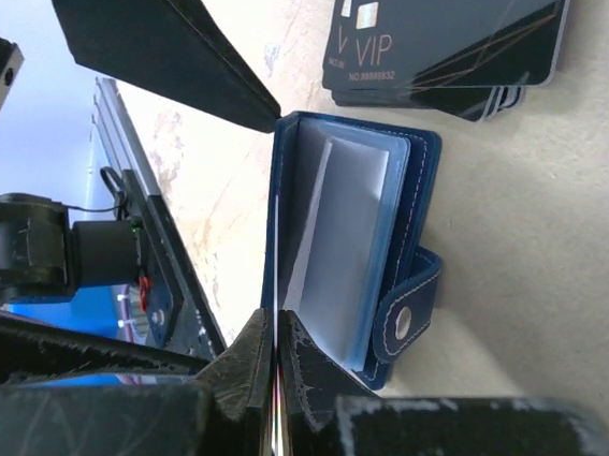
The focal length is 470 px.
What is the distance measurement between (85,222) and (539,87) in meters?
0.387

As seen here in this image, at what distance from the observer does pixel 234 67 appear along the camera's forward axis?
0.146 metres

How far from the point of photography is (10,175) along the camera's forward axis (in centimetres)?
63.4

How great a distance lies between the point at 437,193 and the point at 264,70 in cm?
14.2

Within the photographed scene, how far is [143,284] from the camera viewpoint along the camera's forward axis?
428 mm

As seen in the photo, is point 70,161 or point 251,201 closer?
point 251,201

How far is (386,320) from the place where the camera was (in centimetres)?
14.0

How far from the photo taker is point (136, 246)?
16.65 inches

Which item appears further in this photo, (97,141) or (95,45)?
(97,141)

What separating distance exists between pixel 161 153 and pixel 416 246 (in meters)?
0.321

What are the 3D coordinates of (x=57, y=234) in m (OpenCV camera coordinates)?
(-0.208, 0.005, 0.382)

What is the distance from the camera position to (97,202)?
0.685 meters

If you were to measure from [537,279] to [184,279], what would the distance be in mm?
294

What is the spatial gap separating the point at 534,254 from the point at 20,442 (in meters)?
0.138

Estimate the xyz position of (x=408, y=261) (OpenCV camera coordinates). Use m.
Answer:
(0.037, 0.012, 0.167)

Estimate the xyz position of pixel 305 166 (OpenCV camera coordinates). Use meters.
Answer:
(0.000, -0.024, 0.188)

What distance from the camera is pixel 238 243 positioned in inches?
11.75

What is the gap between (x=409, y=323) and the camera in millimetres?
152

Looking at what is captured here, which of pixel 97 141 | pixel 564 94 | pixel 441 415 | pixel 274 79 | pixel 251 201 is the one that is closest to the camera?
pixel 441 415

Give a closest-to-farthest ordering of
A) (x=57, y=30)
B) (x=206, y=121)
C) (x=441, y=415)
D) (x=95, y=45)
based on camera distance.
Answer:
(x=441, y=415), (x=95, y=45), (x=206, y=121), (x=57, y=30)

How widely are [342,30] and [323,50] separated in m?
0.030

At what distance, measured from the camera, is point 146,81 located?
162 mm

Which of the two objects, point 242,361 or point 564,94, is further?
point 564,94
